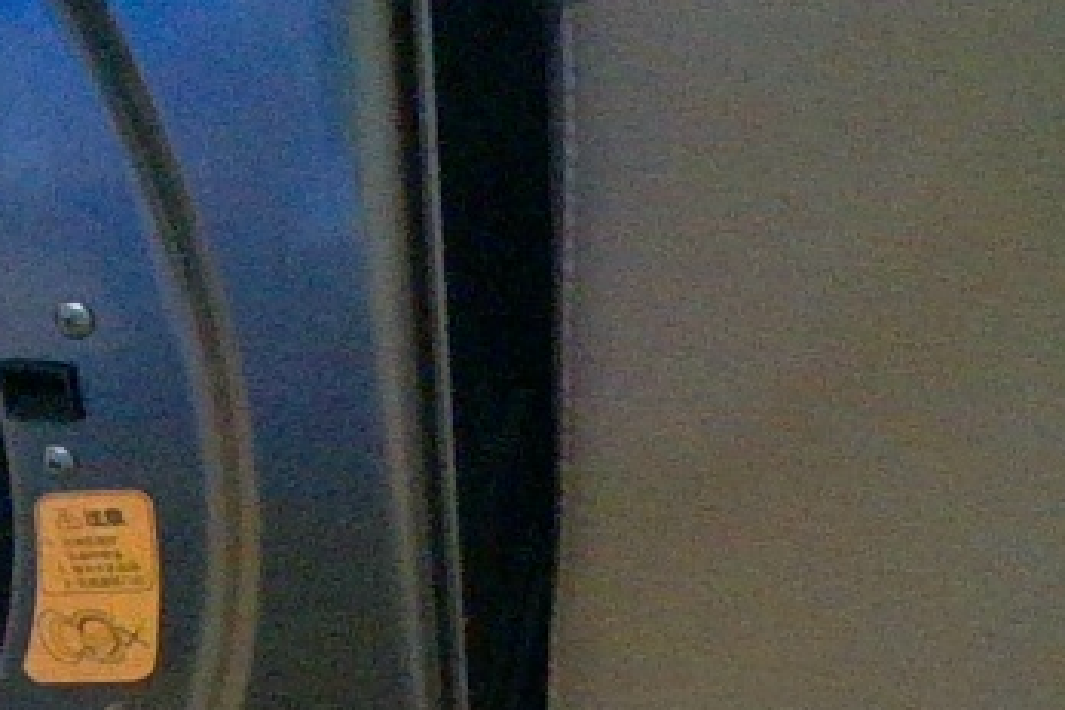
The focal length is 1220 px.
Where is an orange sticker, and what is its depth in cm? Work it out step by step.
Location: (99, 598)
Endpoints: (36, 584), (162, 591)
Size in pixels = √((162 − 36)² + (591 − 584)²) = 126 px
Physical size ≈ 3.1 cm
Distance from the camera = focal length × physical size ÷ size in pixels = 1220 × 3.1 ÷ 126 = 30.0 cm
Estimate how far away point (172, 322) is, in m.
0.24
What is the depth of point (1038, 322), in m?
0.24
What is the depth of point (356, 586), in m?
0.27
